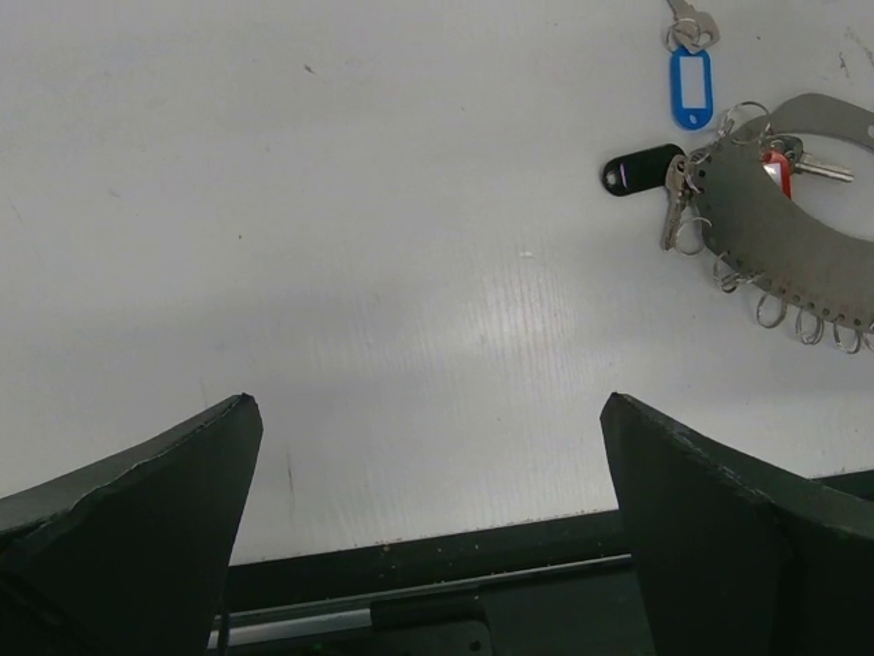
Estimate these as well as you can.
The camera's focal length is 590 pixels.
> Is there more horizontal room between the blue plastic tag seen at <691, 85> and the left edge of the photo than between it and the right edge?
yes
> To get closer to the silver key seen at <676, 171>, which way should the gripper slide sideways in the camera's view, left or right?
right
